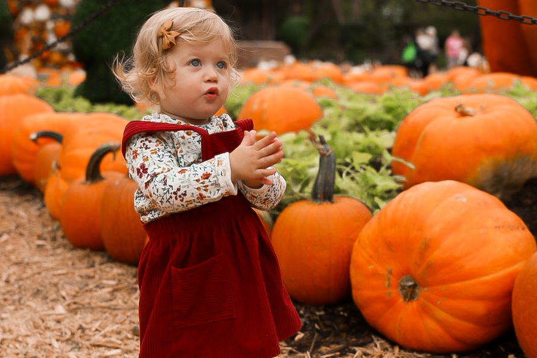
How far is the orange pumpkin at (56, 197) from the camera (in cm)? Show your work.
Opposite edges: (56, 168), (58, 220)
Real span ≈ 34.5 cm
Apparent span = √((58 − 56)² + (220 − 168)²) = 52 px
Focal length ≈ 690 px
Depth = focal length × real span ÷ apparent span = 690 × 34.5 ÷ 52 = 457.8 cm
